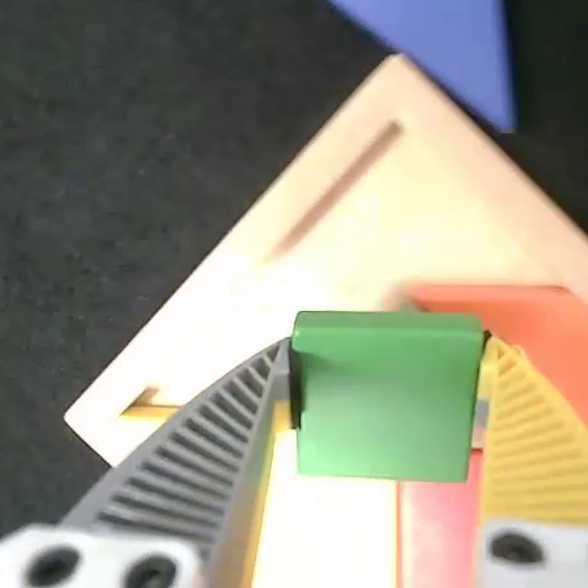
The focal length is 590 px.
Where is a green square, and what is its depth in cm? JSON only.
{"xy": [388, 378], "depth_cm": 11.5}
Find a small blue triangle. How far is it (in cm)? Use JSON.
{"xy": [434, 9], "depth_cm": 11.9}
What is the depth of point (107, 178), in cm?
14.2
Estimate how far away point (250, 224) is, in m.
0.14
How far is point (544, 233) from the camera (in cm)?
12.8
